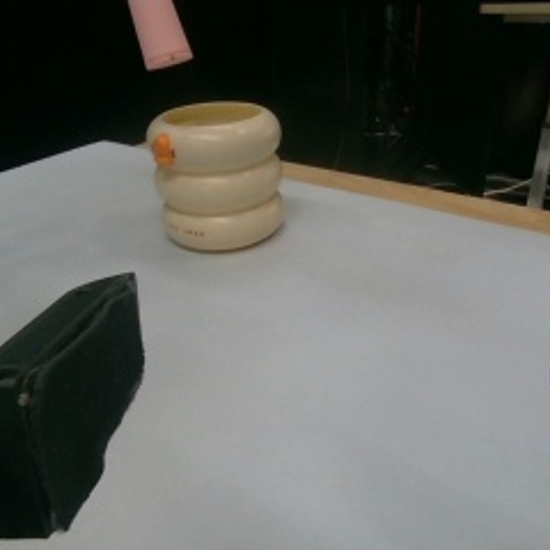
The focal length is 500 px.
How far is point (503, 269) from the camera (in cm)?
35.8
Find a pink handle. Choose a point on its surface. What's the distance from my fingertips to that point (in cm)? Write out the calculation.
Where the fingertips would meet: pixel (336, 303), depth ≈ 11.2 cm
Pink handle: pixel (163, 46), depth ≈ 31.2 cm
Ahead = object depth − fingertip depth = 31.2 − 11.2 = 20.0 cm
Right of the fingertips ≈ -9.3 cm
Down from the fingertips ≈ -15.0 cm
Total distance = √(ahead² + right² + down²) = √(20.0² + (-9.3)² + (-15.0)²) = 26.7 cm
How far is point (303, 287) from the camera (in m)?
0.35
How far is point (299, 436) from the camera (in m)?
0.23
